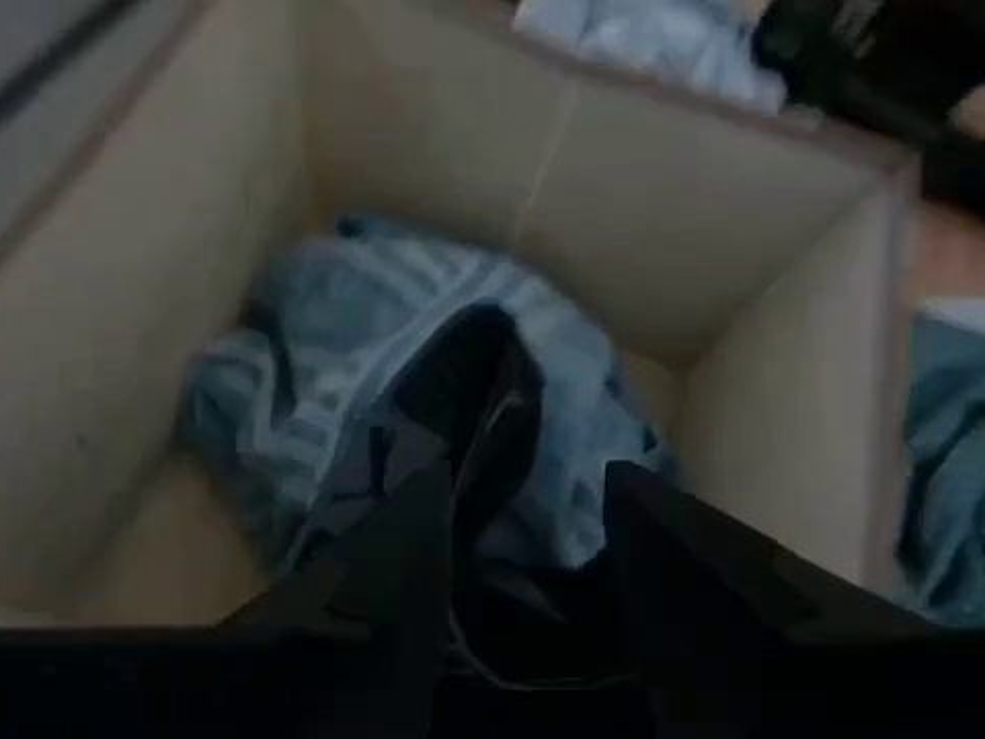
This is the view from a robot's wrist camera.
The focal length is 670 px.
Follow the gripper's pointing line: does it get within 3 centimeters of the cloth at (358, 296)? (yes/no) no
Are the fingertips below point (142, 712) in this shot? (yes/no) no
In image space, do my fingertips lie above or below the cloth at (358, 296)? below
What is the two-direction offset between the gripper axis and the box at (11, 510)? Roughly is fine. 17 centimeters left; 7 centimeters down
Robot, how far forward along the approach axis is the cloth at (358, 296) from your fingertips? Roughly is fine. about 20 centimeters
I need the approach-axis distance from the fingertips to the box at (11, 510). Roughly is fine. about 11 centimeters
